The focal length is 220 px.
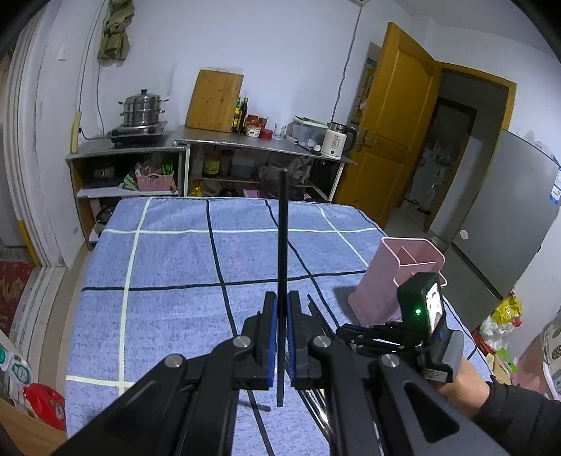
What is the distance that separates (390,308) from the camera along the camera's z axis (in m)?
0.29

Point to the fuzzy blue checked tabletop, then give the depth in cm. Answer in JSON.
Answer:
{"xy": [175, 252], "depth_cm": 37.5}

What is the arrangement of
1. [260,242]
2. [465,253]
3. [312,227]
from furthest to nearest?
[465,253], [312,227], [260,242]

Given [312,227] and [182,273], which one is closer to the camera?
[182,273]

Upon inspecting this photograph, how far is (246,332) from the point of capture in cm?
8.4

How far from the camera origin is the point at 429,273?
21.3cm

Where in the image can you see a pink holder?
(402,277)

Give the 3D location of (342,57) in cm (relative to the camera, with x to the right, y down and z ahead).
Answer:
(50.1, -139.0, 135.5)

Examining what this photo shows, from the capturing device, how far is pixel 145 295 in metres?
0.28

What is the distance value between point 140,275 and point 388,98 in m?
1.79

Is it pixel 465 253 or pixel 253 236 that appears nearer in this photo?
pixel 253 236

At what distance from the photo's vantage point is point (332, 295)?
1.239ft

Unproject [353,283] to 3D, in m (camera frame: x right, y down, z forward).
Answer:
(0.147, 0.110, 0.422)

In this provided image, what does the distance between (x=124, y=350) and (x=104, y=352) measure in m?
0.03

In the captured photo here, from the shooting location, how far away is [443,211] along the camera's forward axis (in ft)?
8.04

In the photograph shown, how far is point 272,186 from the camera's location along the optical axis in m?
1.54

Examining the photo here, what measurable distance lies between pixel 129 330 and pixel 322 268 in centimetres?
36.2

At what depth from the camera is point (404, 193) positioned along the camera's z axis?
3.15 meters

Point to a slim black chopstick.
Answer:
[282,245]

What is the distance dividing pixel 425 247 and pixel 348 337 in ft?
0.79
